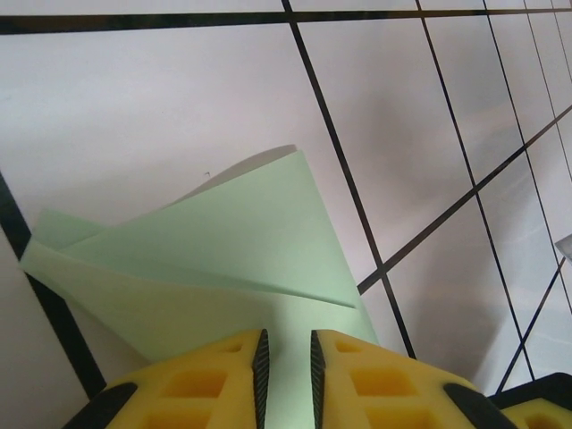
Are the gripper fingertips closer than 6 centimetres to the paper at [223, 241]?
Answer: Yes.
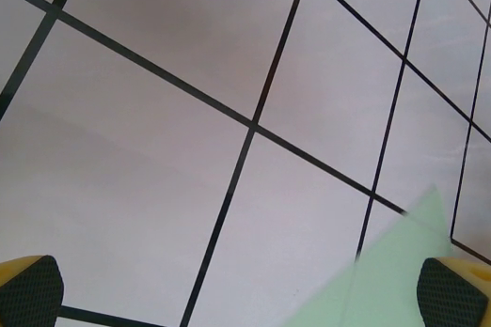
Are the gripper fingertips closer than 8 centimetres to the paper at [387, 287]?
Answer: No.
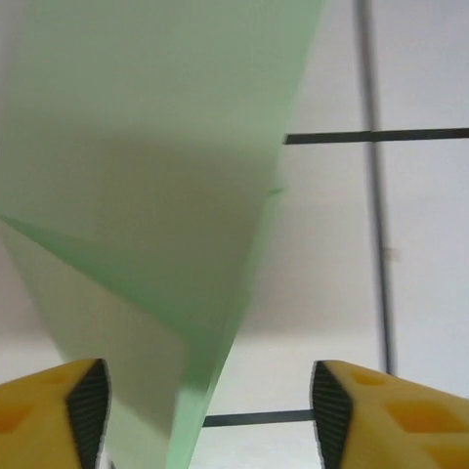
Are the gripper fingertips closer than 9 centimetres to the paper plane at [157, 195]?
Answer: Yes.
